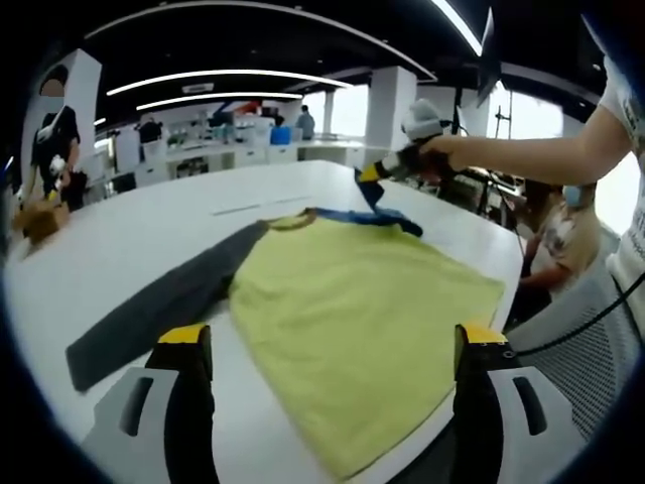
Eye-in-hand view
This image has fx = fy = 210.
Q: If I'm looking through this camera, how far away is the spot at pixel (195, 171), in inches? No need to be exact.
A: 155in
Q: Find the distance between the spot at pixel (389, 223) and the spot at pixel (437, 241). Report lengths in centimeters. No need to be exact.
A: 11cm
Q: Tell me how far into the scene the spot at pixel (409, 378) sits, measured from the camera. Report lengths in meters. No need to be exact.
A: 0.16m
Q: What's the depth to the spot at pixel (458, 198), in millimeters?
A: 1953mm
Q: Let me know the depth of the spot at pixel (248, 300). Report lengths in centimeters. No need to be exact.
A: 24cm
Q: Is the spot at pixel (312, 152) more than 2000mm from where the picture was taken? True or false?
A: true
